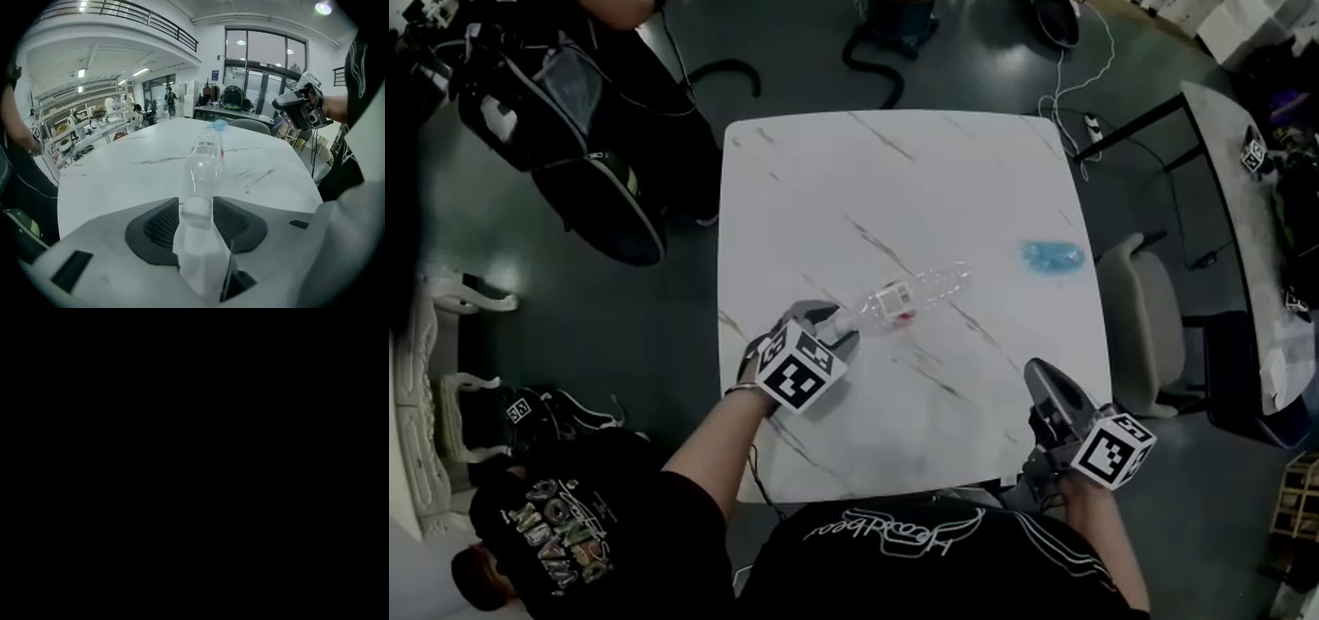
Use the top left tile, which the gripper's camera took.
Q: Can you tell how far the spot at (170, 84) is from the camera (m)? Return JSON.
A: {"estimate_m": 4.190}
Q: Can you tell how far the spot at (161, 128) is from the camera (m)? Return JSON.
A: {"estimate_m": 0.422}
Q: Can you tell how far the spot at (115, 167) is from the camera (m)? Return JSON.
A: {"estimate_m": 0.182}
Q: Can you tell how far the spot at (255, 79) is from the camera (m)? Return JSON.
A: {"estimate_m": 2.697}
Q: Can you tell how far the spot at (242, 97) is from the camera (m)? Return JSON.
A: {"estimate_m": 1.098}
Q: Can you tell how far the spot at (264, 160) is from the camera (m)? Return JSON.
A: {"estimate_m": 0.220}
